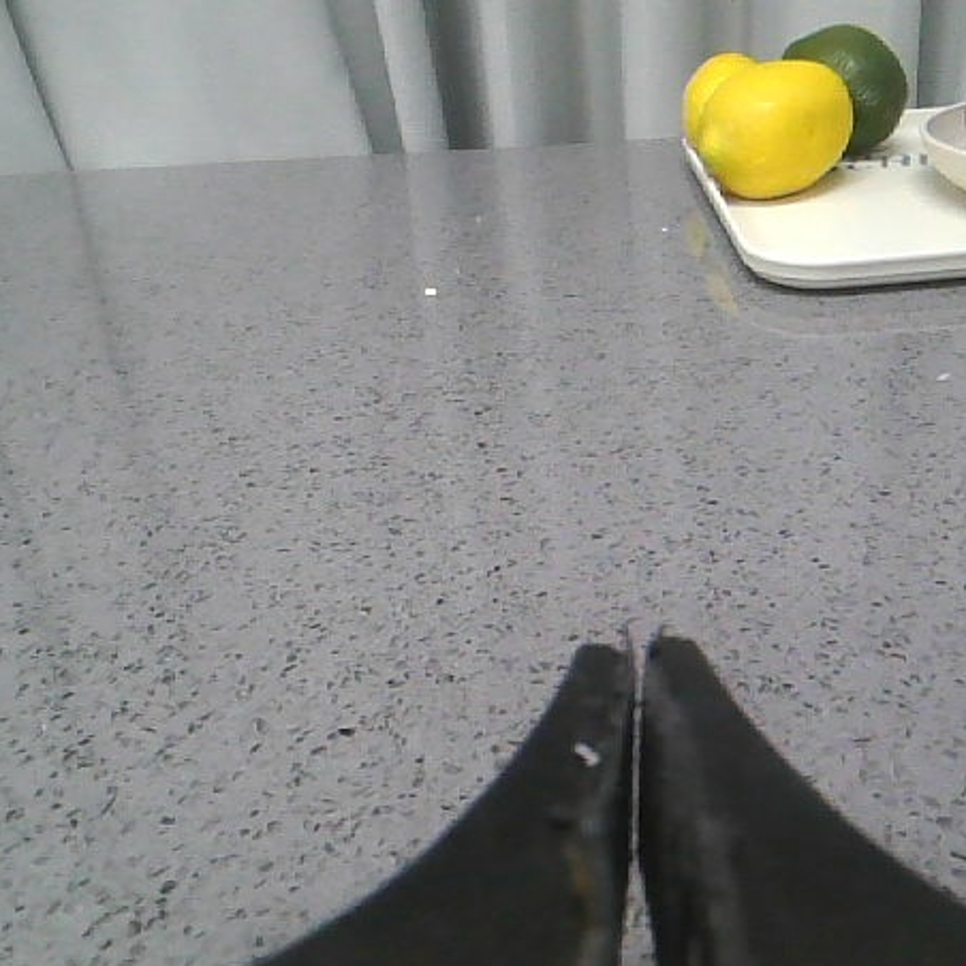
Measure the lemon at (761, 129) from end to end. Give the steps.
Physical size ≈ 7.5 cm
Endpoints: (699, 129), (851, 129)
Size in the image = 851 - 699 = 152 px
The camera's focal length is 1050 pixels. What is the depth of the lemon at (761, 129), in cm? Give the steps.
Distance = focal length * physical size / size in the image = 1050 * 7.5 / 152 = 51.8 cm
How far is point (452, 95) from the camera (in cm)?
69.1
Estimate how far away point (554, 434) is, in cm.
31.5
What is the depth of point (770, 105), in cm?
49.2
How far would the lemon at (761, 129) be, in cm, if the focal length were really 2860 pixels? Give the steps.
Distance = focal length * physical size / size in the image = 2860 * 7.5 / 152 = 141.1 cm
